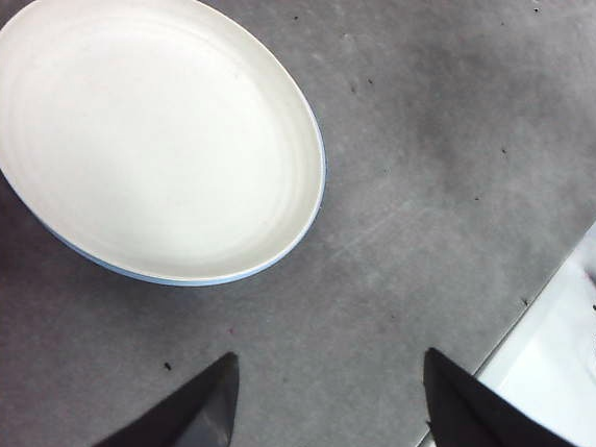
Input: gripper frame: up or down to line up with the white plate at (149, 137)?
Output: Up
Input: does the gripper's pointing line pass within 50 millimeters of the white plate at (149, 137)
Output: No
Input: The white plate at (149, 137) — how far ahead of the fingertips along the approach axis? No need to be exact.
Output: 21 centimeters
